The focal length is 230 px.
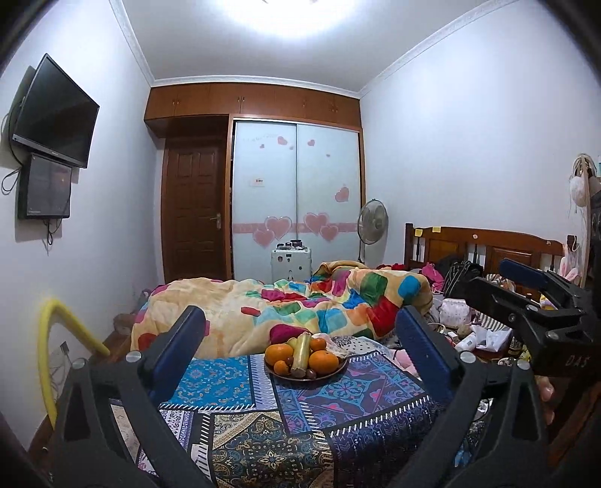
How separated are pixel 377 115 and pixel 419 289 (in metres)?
2.119

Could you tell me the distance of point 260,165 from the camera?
2292mm

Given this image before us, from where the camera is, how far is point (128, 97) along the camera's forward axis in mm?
1341

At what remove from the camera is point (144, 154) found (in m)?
2.031

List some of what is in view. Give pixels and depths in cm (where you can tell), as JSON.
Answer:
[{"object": "long yellow-green fruit", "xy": [301, 353], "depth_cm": 45.9}, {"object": "brown plate", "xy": [338, 371], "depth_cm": 42.9}, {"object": "wooden headboard", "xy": [488, 244], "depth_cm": 109.4}, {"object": "colourful patchwork blanket", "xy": [301, 300]}, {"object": "yellow tube", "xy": [43, 338]}, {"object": "television", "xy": [53, 113]}]

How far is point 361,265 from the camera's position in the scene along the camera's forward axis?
4.593ft

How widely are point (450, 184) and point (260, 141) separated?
6.148ft

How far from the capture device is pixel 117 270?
1.502 metres

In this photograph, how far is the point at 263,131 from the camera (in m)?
2.266

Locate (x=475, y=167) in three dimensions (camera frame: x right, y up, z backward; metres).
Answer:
(1.162, 0.497, -1.155)

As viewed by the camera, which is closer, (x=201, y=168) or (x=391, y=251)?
(x=391, y=251)

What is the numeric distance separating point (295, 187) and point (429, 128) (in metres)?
1.462

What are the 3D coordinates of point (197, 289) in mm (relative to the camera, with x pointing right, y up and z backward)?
(-477, -217, -973)

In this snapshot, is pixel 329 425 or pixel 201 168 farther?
pixel 201 168

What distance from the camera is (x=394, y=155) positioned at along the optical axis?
6.593 ft

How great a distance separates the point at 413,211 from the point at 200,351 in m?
1.879

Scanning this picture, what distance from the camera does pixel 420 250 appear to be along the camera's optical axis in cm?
172.9

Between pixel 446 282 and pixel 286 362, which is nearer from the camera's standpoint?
pixel 286 362
